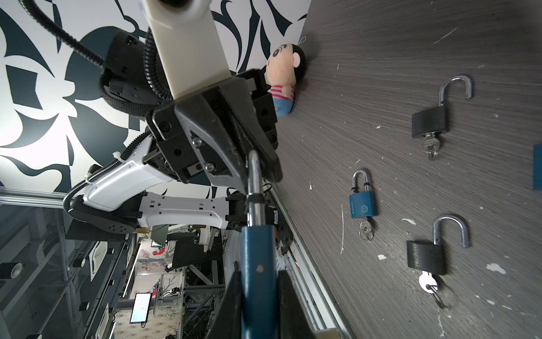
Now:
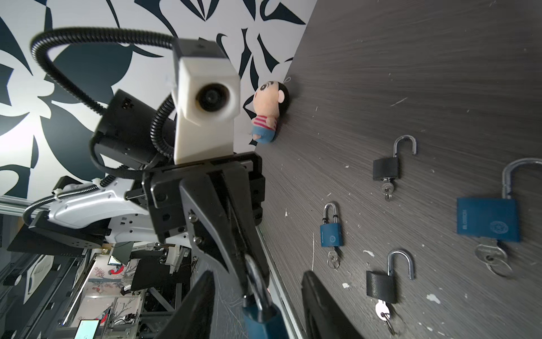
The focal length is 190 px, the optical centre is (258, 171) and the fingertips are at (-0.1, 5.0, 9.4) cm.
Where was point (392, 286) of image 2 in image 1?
[439, 256]
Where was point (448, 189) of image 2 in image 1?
[519, 136]
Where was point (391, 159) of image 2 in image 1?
[436, 110]
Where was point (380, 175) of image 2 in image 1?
[422, 130]
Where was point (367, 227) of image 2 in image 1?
[406, 192]
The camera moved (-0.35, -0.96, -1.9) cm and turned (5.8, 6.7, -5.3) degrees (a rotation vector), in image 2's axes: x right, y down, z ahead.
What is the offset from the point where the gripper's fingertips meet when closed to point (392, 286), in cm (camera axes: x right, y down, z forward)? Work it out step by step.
In image 1: (439, 256)
Lens distortion: small
Corrected for the turn = (439, 256) rotated by (-5.8, -6.7, 5.3) degrees = (400, 286)
Parallax in x = 400 − 392 = 8 px, too small to triangulate
Estimated depth ≈ 22.7 cm
Right of the camera ≈ 16.1 cm
Down from the camera ≈ 13.0 cm
Offset = (right, down, depth) − fingertips = (16.1, 13.0, 22.7) − (-0.1, 5.0, 9.4) = (16.2, 8.0, 13.3) cm
Between the fingers? no
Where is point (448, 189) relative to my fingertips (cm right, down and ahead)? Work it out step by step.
In image 1: (519, 136)
Lens distortion: small
Corrected for the turn = (519, 136) rotated by (-5.8, -6.7, 5.3) degrees = (463, 179)
Parallax in x = 463 − 448 = 15 px
Pixels from centre = 463 − 258 = 205 px
Depth = (focal length × move right − pixels from centre × move ahead) / parallax = (190 × (-0.35) − 205 × (-1.9)) / 15 = (-66.5 − (-389.5)) / 15 = 323 / 15 = 21.5 cm
Right of the camera ≈ 21.6 cm
Down from the camera ≈ 1.9 cm
Offset = (right, down, depth) − fingertips = (21.6, 1.9, 21.5) − (-0.1, 5.0, 9.4) = (21.7, -3.1, 12.1) cm
Between the fingers? no
